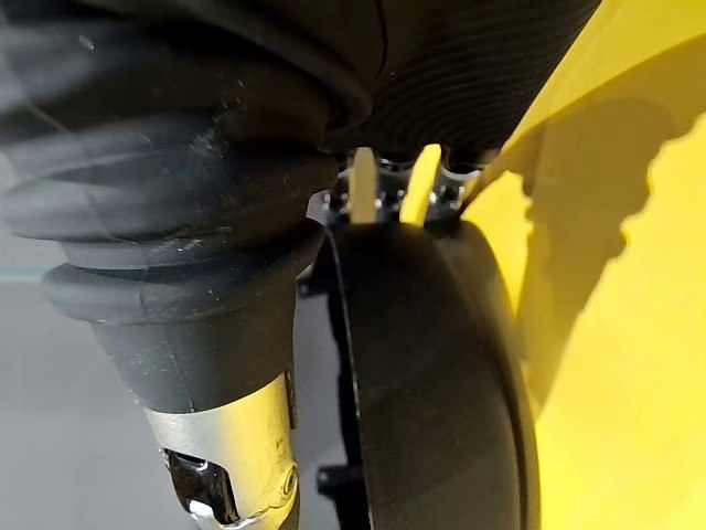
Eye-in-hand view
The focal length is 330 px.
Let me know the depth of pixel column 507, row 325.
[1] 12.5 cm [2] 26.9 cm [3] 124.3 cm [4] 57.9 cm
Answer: [1] 12.5 cm
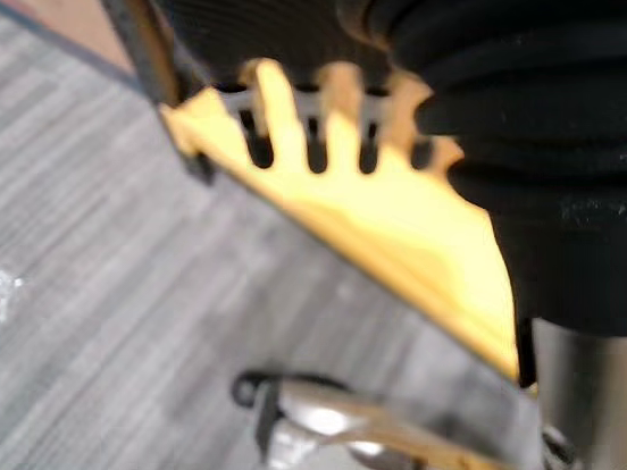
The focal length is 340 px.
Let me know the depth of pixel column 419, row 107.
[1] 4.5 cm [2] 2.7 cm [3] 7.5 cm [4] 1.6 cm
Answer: [3] 7.5 cm
